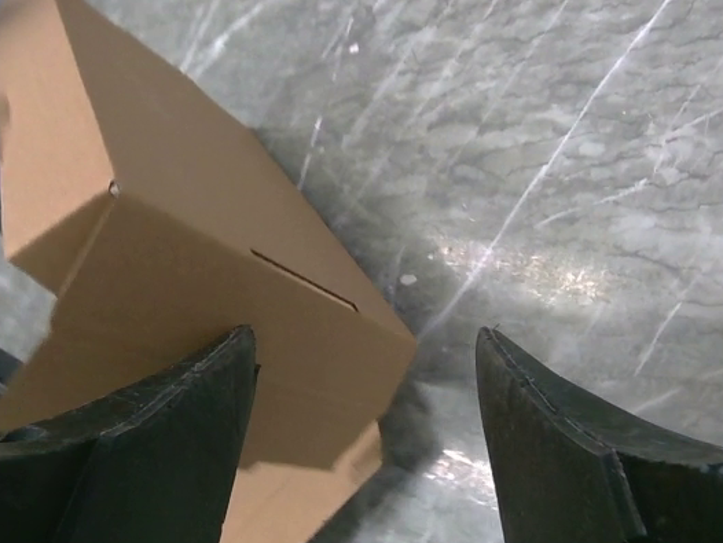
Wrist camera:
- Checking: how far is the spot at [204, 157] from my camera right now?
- 0.188 m
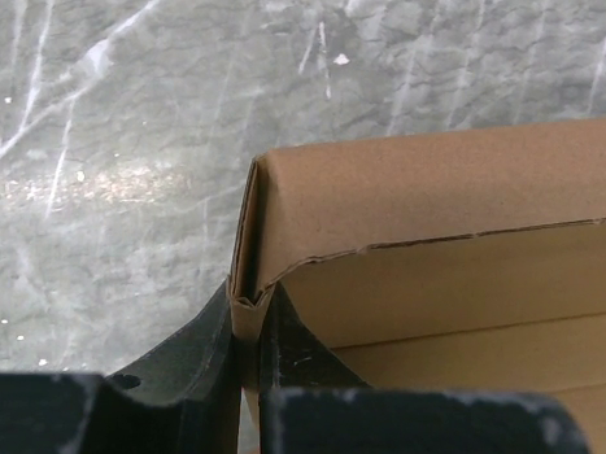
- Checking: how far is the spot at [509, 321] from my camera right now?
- 0.228 m
